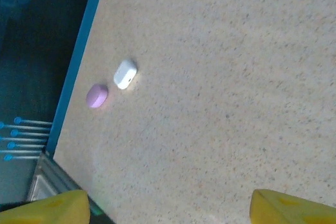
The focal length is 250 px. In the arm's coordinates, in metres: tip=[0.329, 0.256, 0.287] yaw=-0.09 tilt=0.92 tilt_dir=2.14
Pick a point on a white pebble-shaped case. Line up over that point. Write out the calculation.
White pebble-shaped case: pixel (126, 73)
Going straight down, the gripper lands at: (312, 176)
Gap right in the image ≈ -0.309 m
Gap up in the image ≈ 0.197 m
Image right, in the arm's axes = (cos(yaw), sin(yaw)) = (cos(-0.09), sin(-0.09)) = (0.996, -0.090)
Image up, in the arm's axes = (-sin(yaw), cos(yaw)) = (0.090, 0.996)
Move = gap right · image right + gap up · image up = -0.309 · (0.996, -0.090) + 0.197 · (0.090, 0.996) = (-0.290, 0.224) m
Goal = tip + move = (0.329, 0.256) + (-0.290, 0.224) = (0.039, 0.480) m
Distance to move = √((-0.290)² + 0.224²) = 0.366 m
Lined up to begin with (within 0.02 m)? 0.366 ≥ 0.02, so no
